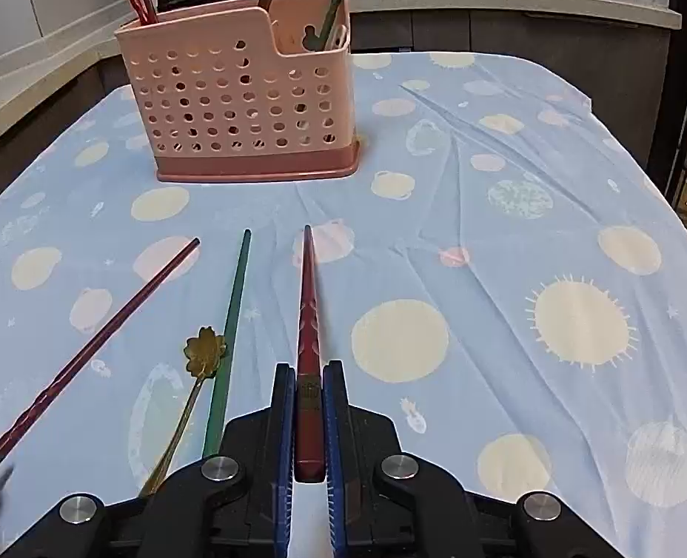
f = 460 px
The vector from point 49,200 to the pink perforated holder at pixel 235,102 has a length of 233 mm.
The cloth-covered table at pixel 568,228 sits 297 mm from the camera.
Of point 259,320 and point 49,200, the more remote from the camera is point 49,200.
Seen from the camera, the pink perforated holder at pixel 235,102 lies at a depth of 329 mm.
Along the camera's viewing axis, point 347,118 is 346 mm out.
